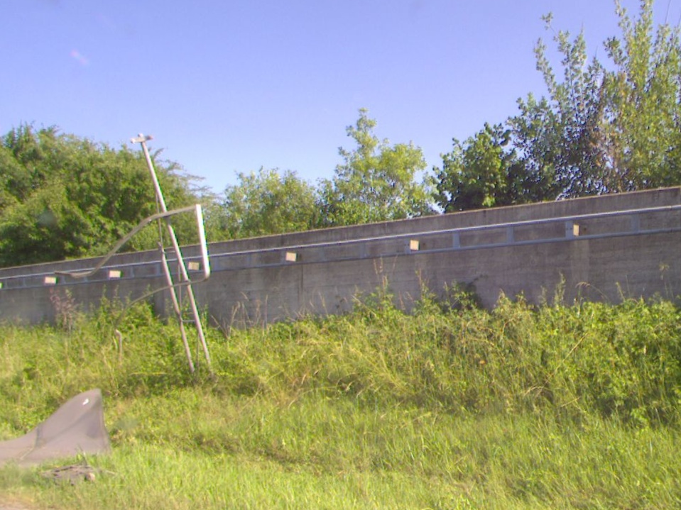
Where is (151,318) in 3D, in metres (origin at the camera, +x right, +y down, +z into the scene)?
(-3.11, 1.06, 12.63)

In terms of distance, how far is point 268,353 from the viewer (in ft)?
34.1

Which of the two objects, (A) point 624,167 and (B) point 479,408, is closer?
(B) point 479,408

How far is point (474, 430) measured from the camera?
7215 mm

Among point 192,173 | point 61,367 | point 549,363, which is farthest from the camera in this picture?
point 192,173

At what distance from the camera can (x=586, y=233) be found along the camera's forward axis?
8.30m

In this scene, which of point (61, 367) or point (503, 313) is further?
point (61, 367)

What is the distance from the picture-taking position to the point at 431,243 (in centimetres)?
995

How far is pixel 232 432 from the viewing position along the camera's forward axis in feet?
29.5

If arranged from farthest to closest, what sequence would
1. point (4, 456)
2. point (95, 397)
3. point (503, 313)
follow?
point (95, 397) → point (4, 456) → point (503, 313)

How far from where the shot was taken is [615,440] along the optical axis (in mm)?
6150

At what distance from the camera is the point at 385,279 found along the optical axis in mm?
10503

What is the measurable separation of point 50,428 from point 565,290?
7.45 m

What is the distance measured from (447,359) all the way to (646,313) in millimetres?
2372

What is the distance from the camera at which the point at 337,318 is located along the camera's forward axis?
11.1 metres

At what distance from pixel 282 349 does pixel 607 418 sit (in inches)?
215

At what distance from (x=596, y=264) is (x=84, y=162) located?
14.9 metres

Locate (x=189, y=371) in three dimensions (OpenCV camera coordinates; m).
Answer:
(-2.25, 1.73, 11.23)

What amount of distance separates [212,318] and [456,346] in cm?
608

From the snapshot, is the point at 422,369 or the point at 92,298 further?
the point at 92,298

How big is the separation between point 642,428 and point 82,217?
15.3 meters

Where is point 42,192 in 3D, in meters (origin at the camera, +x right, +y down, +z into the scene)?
(-7.20, -1.43, 19.37)

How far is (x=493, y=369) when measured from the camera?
7692mm
